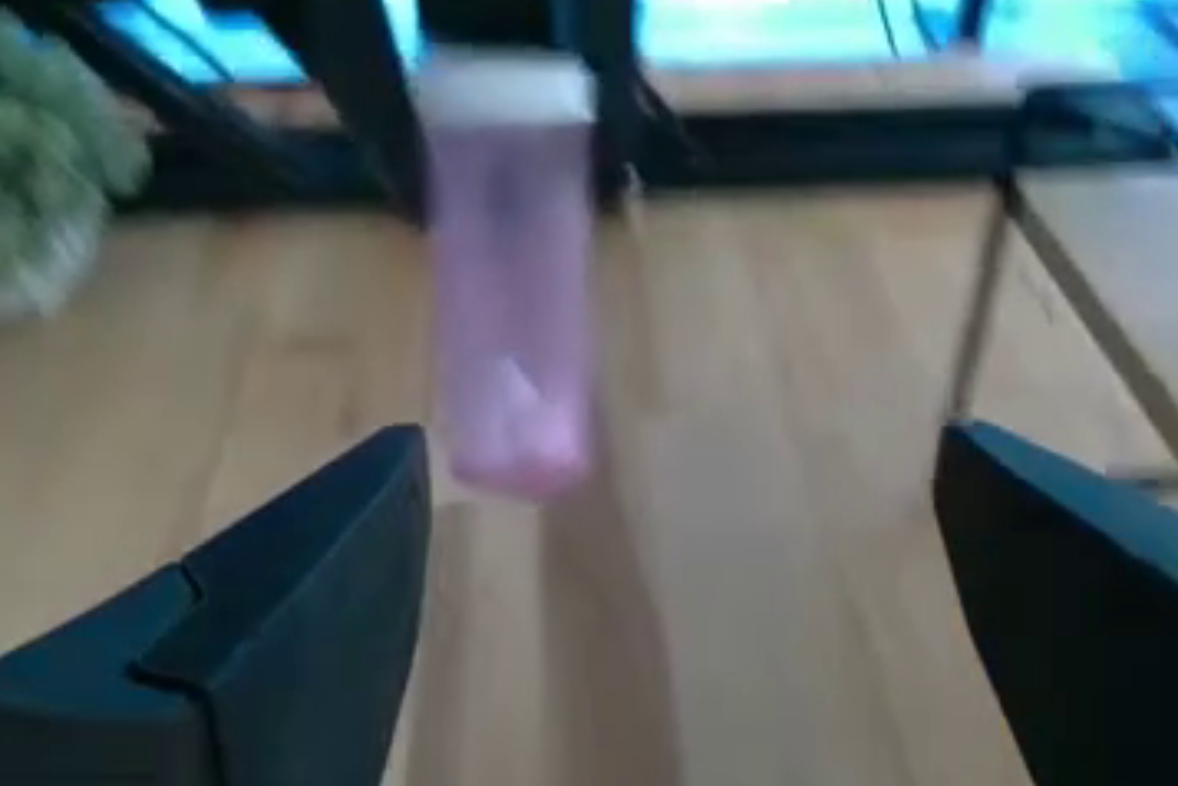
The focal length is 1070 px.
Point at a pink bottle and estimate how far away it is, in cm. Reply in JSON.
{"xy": [499, 97], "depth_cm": 15.5}
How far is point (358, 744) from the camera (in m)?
0.08
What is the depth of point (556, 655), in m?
0.37
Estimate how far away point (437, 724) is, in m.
0.35
